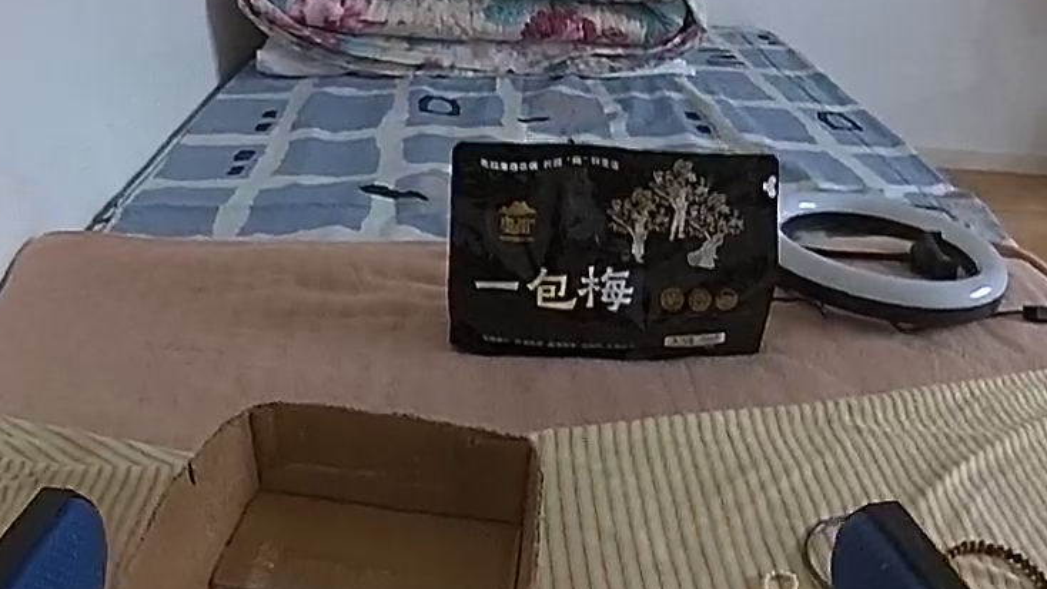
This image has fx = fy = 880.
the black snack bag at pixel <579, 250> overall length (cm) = 23.6
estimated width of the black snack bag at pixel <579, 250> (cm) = 14.9
